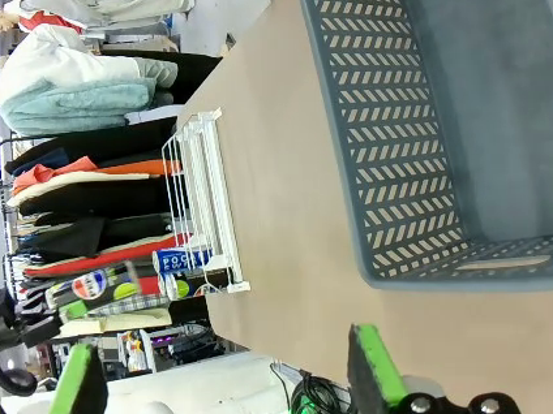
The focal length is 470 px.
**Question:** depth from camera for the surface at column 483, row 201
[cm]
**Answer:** 41.3 cm

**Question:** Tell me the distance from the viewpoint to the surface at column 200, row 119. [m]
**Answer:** 1.103 m

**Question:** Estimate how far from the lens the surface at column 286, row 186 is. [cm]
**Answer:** 81.5 cm

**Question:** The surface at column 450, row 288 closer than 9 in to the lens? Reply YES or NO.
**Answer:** NO

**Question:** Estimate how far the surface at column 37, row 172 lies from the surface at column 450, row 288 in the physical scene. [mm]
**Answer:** 1468 mm

